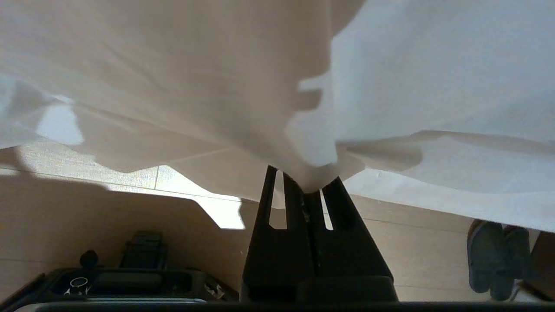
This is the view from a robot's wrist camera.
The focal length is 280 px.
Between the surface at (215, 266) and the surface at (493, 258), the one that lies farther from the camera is the surface at (493, 258).
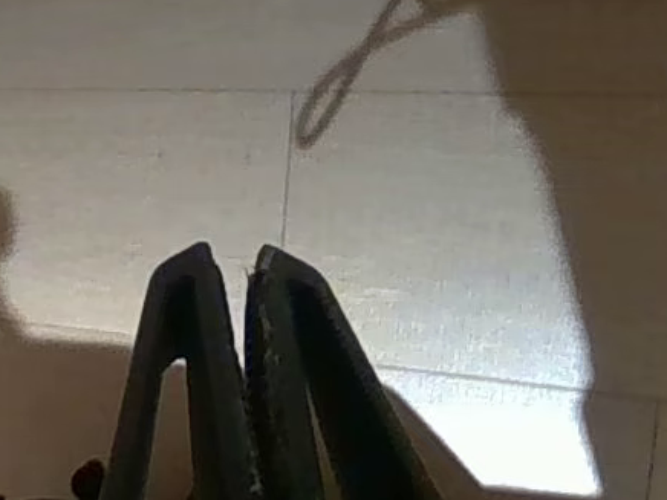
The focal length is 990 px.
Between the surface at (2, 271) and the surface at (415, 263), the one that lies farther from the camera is the surface at (2, 271).
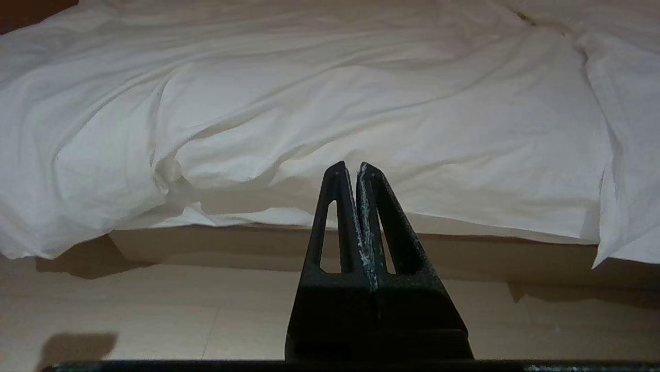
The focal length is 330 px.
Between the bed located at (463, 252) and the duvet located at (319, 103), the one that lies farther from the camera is the bed.
